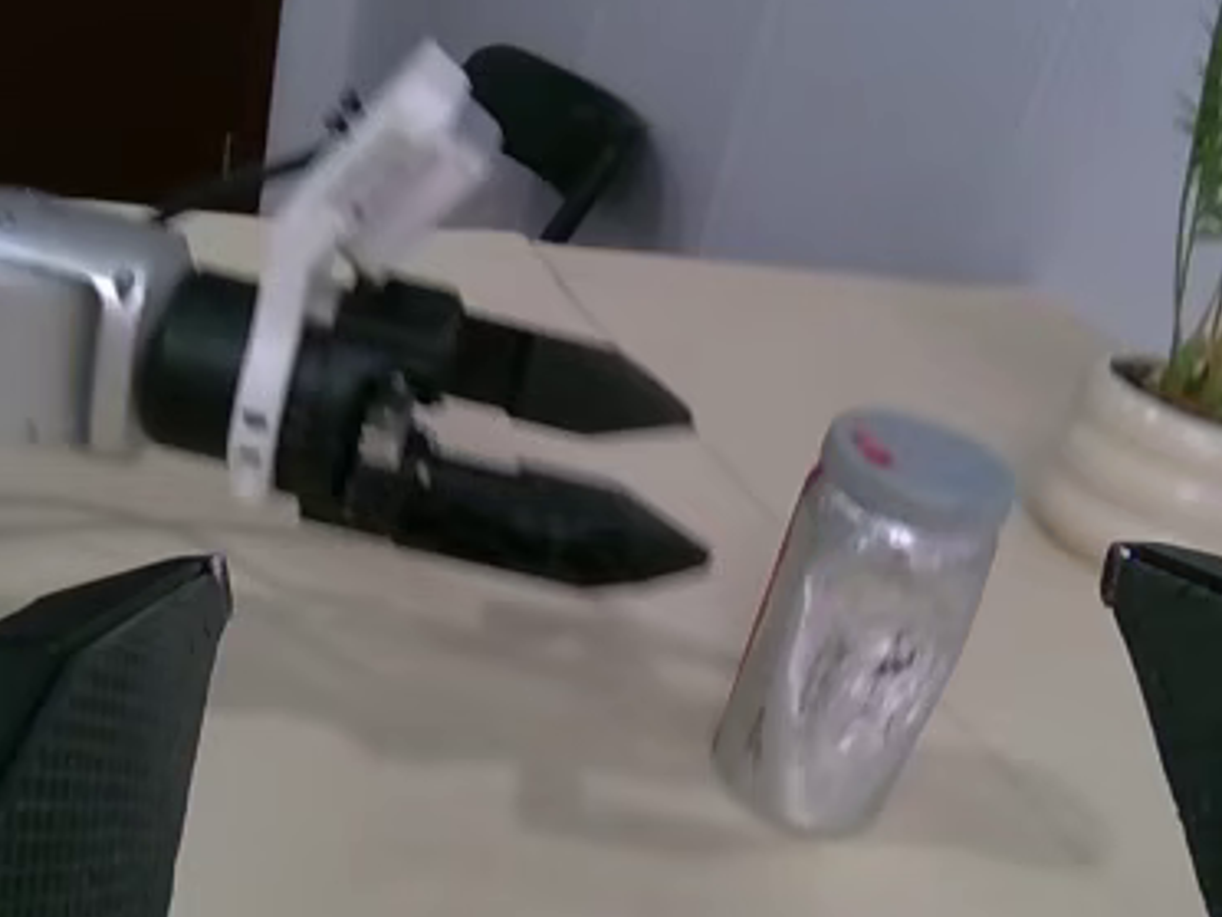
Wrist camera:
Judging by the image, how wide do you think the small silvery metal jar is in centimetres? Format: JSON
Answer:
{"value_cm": 5.4}
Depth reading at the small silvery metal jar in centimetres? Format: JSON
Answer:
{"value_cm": 33.1}
